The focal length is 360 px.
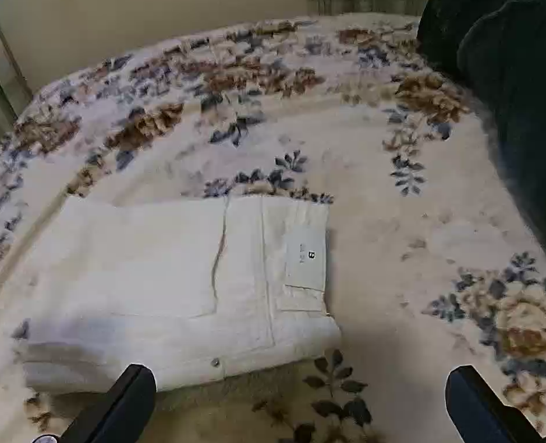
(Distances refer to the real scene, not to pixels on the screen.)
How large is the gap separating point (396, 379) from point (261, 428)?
0.126m

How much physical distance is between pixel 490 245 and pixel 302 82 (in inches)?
17.38

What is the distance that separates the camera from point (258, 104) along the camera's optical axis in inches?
23.62

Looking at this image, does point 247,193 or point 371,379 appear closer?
point 371,379

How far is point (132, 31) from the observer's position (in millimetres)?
1152

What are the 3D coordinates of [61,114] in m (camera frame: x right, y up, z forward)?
(-0.519, 0.277, 0.746)

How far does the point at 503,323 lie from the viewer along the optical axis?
11.66 inches

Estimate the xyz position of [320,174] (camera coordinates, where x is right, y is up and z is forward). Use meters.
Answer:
(0.061, 0.063, 0.465)

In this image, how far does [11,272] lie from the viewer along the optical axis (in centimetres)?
42.4

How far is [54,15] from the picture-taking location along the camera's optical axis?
1.036 meters

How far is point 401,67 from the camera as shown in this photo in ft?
2.152

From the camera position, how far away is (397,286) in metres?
0.342

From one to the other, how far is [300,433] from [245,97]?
54.5cm

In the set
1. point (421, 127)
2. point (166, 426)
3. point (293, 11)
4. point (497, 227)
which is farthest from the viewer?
point (293, 11)

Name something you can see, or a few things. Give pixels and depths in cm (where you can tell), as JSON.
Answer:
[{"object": "metal button", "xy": [216, 363]}, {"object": "floral blanket", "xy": [419, 243], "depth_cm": 37.5}, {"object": "white pants", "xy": [180, 289]}]

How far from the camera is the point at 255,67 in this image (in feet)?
2.329

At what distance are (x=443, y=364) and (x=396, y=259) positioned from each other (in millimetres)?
124

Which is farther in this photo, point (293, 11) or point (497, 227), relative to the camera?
point (293, 11)
